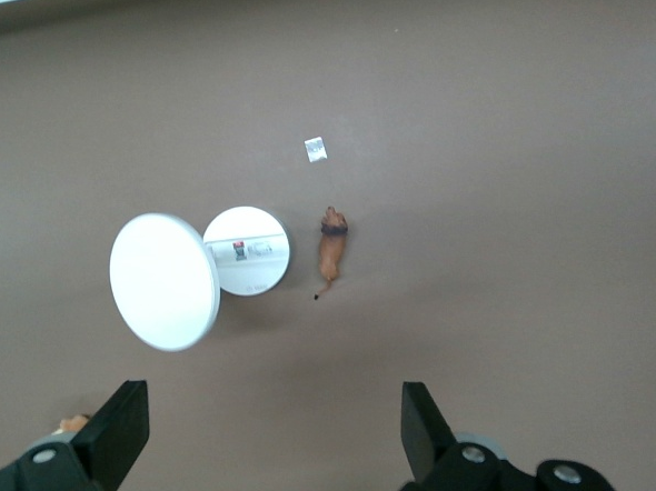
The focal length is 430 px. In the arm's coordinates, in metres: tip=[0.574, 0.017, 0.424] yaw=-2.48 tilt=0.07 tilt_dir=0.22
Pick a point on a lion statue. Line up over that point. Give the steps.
Lion statue: pixel (334, 249)
Spot straight below the gripper: (317, 258)
Gap right in the image ≈ 0.022 m
Gap up in the image ≈ 0.014 m
Image right, in the arm's axes = (cos(yaw), sin(yaw)) = (cos(-2.48), sin(-2.48)) = (-0.789, -0.614)
Image up, in the arm's axes = (-sin(yaw), cos(yaw)) = (0.614, -0.789)
Move = gap right * image right + gap up * image up = 0.022 * (-0.789, -0.614) + 0.014 * (0.614, -0.789) = (-0.009, -0.025) m
Goal = tip + move = (0.574, 0.017) + (-0.009, -0.025) = (0.565, -0.008) m
Length of the move = sqrt((-0.009)^2 + (-0.025)^2) = 0.027 m
Already lined up (within 0.02 m)? 0.027 >= 0.02, so no
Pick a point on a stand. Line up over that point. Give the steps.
Stand: pixel (248, 249)
Spot straight below the gripper: (317, 258)
Gap right in the image ≈ -0.091 m
Gap up in the image ≈ 0.014 m
Image right, in the arm's axes = (cos(yaw), sin(yaw)) = (cos(-2.48), sin(-2.48)) = (-0.789, -0.614)
Image up, in the arm's axes = (-sin(yaw), cos(yaw)) = (0.614, -0.789)
Move = gap right * image right + gap up * image up = -0.091 * (-0.789, -0.614) + 0.014 * (0.614, -0.789) = (0.080, 0.045) m
Goal = tip + move = (0.574, 0.017) + (0.080, 0.045) = (0.654, 0.062) m
Length of the move = sqrt(0.080^2 + 0.045^2) = 0.092 m
Already lined up (within 0.02 m)? 0.092 >= 0.02, so no
